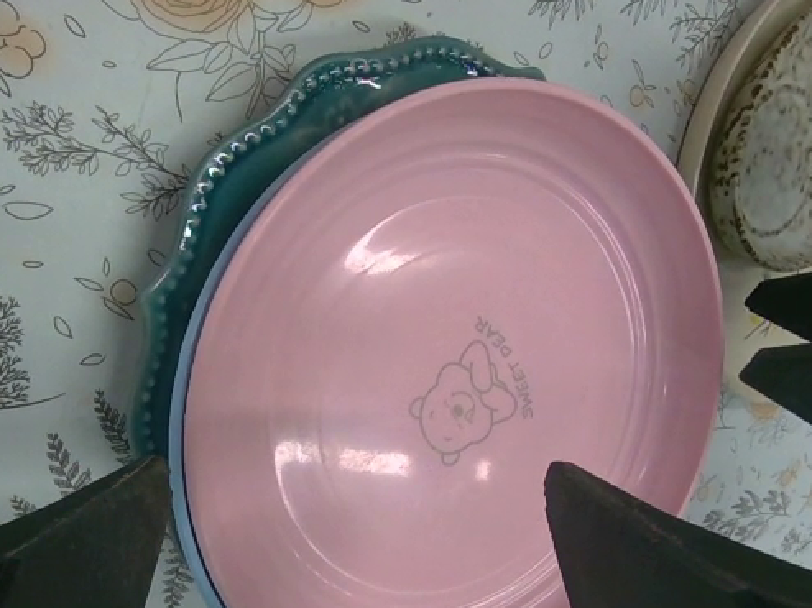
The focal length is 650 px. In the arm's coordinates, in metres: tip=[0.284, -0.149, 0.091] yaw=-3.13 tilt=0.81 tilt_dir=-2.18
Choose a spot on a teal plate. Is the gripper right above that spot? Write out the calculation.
Teal plate: at (339, 87)
Going straight down, the gripper lands at: (277, 429)
Gap right in the image ≈ 0.022 m
Gap up in the image ≈ 0.095 m
Image right, in the arm's axes = (cos(yaw), sin(yaw)) = (cos(-3.13), sin(-3.13)) = (-1.000, -0.012)
Image up, in the arm's axes = (-sin(yaw), cos(yaw)) = (0.012, -1.000)
Move = gap right · image right + gap up · image up = 0.022 · (-1.000, -0.012) + 0.095 · (0.012, -1.000) = (-0.021, -0.095) m
New position = tip + move = (0.284, -0.149) + (-0.021, -0.095) = (0.263, -0.244) m
Distance to move = √((-0.021)² + (-0.095)²) = 0.097 m
Lined up (within 0.02 m)? 0.097 ≥ 0.02, so no
